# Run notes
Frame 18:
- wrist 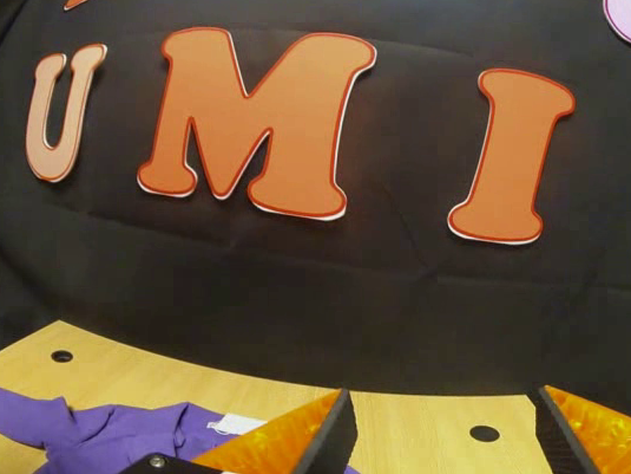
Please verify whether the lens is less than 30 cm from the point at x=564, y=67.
Nope.

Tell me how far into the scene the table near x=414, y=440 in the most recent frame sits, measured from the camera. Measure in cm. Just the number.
54

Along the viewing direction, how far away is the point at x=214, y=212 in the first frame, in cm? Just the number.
59

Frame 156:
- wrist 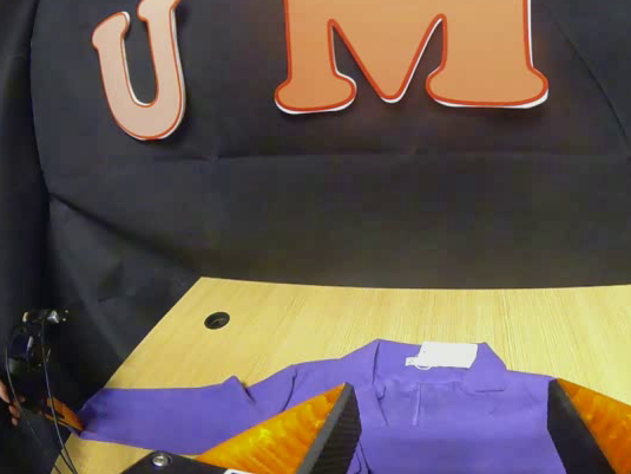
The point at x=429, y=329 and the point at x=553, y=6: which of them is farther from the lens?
point at x=429, y=329

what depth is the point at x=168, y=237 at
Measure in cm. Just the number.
78

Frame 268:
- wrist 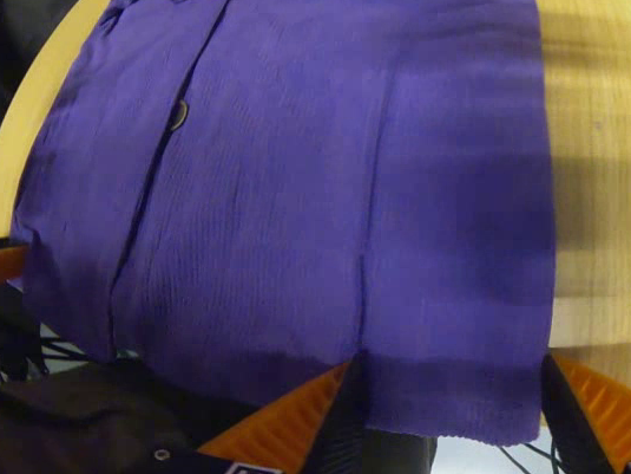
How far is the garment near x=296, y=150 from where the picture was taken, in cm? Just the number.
16

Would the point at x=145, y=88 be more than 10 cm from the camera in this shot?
Yep.

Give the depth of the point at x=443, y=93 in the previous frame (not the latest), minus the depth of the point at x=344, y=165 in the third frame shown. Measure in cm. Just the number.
27

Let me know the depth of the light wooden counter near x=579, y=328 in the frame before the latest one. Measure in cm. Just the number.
49

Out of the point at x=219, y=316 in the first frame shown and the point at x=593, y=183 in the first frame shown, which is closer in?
point at x=593, y=183 in the first frame shown

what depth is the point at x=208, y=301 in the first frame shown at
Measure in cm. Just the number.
66

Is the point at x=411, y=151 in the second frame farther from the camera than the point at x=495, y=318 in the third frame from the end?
Nope.

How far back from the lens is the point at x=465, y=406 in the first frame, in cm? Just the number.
63

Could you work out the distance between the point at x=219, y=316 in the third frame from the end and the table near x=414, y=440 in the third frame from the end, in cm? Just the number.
41

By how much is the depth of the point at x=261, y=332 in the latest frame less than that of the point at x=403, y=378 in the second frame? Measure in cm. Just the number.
33

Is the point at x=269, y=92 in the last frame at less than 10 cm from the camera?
Nope.

